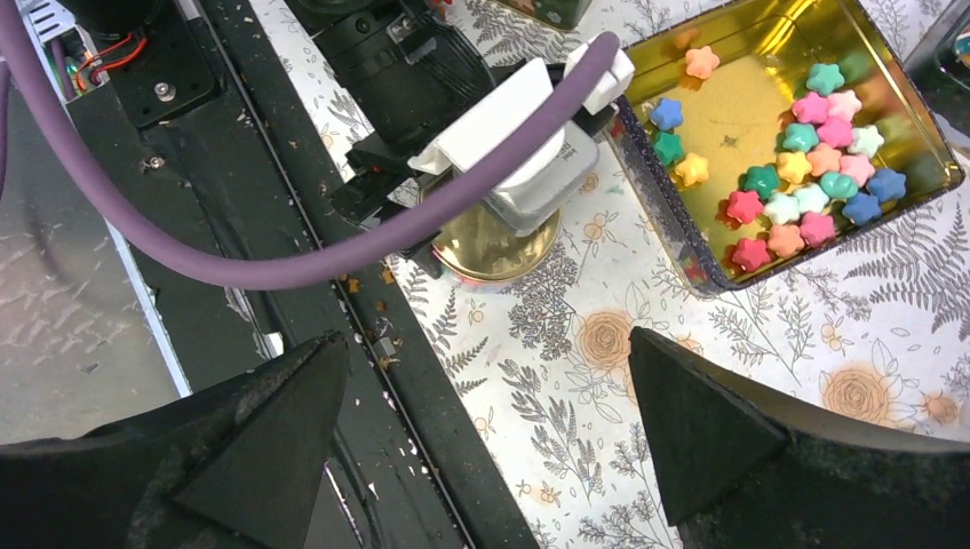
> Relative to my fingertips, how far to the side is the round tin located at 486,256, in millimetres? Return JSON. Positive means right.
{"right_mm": -1}
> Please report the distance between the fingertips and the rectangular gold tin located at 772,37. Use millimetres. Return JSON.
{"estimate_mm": 367}
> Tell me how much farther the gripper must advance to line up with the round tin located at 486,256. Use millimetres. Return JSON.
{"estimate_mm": 105}
